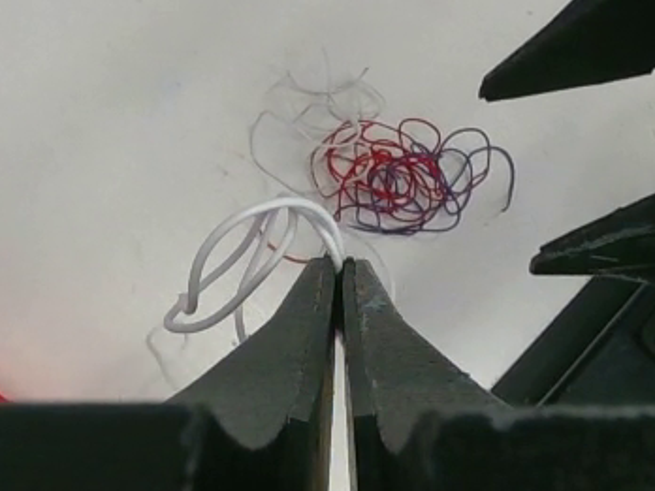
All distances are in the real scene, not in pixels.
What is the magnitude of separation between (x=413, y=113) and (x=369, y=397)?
1.578 ft

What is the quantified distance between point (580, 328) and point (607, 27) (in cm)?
31.4

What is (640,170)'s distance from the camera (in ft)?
1.903

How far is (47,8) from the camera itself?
1.626 feet

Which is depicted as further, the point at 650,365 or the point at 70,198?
the point at 650,365

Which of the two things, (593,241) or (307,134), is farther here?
(307,134)

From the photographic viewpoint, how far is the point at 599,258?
255 millimetres

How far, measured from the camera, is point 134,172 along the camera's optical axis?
0.489 m

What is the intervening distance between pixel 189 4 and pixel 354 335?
468 millimetres

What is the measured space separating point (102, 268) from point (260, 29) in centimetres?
20.3

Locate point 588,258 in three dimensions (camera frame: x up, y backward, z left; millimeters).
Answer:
(-4, -256, -91)

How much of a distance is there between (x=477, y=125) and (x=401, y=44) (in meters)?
0.084

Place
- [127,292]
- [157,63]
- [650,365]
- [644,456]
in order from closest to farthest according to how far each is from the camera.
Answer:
[644,456], [127,292], [157,63], [650,365]

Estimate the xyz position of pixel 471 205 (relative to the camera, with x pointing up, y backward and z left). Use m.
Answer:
(0.030, -0.540, -0.106)

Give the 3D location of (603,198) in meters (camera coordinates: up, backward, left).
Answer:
(0.037, -0.567, -0.215)

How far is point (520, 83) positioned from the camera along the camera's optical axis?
299 mm

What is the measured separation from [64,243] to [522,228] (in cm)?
31.9

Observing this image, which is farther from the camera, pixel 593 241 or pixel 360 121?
pixel 360 121

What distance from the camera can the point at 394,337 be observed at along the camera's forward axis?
10.2 centimetres

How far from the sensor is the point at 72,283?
46.7 centimetres

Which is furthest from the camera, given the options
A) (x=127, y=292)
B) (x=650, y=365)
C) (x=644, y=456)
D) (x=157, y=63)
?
(x=650, y=365)

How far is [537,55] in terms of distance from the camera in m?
0.285

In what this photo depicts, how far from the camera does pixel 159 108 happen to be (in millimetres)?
500
